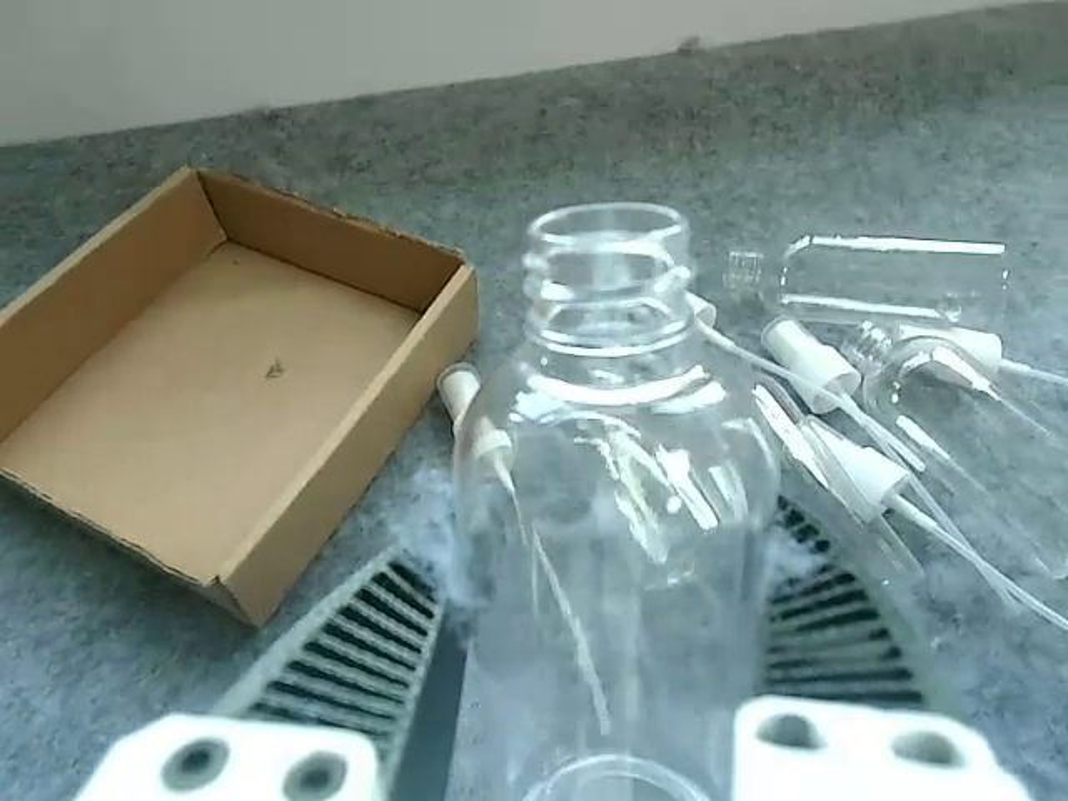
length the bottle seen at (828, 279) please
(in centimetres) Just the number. 12.9
